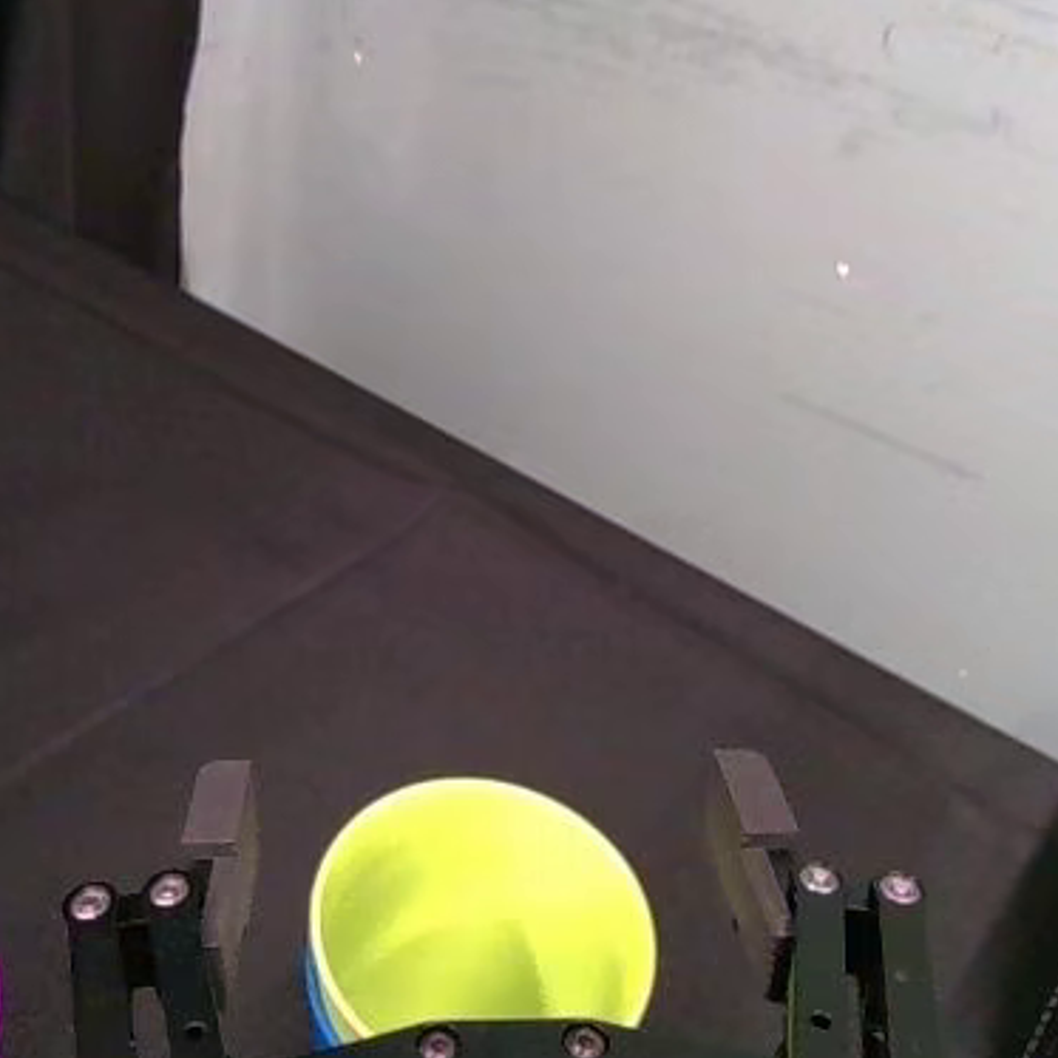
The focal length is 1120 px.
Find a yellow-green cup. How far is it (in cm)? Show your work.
Pixel: (472, 900)
Opposite edges: (310, 916), (641, 896)
Apparent span = √((641 - 310)² + (916 - 896)²) = 332 px
True span ≈ 6.9 cm
Depth = focal length × true span / apparent span = 1120 × 6.9 / 332 = 23.3 cm
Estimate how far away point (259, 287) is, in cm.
100.9
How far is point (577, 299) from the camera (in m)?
0.767
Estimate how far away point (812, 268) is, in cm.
64.3
